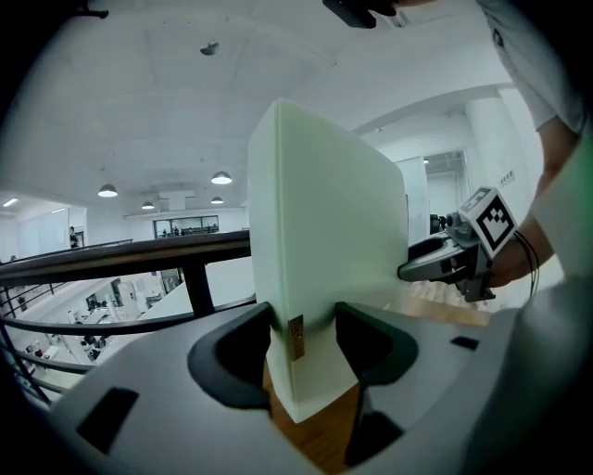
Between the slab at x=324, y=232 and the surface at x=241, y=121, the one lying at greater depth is the surface at x=241, y=121.
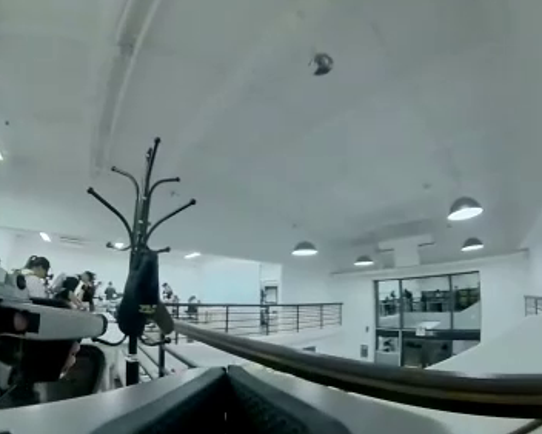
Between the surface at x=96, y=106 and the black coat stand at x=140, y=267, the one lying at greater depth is the surface at x=96, y=106.
